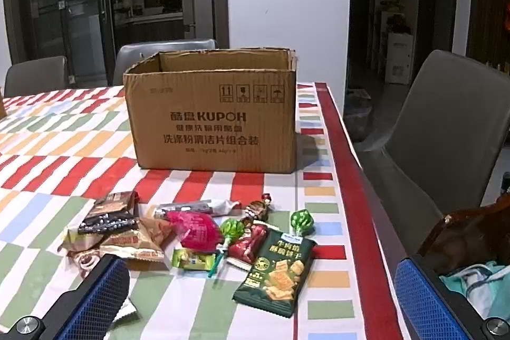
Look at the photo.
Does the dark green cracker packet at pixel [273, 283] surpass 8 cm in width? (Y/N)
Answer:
N
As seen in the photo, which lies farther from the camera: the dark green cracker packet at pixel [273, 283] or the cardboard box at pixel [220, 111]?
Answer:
cardboard box
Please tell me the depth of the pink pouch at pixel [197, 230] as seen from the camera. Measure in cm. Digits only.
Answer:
30.8
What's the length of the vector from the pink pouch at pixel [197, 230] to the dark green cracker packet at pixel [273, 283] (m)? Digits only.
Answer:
0.090
